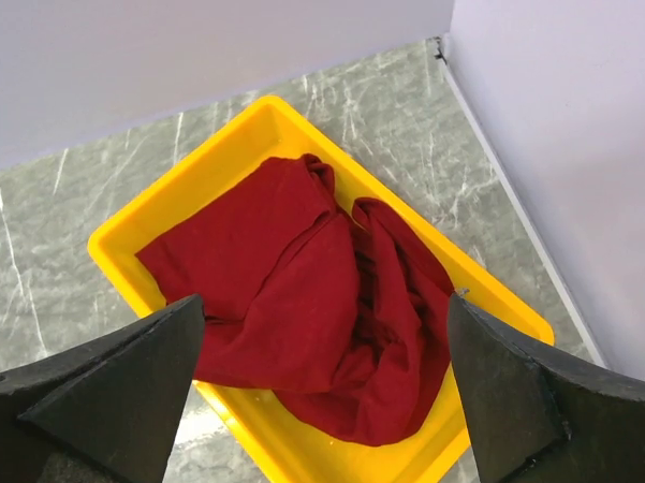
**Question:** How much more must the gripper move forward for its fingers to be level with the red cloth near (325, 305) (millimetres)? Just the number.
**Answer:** 112

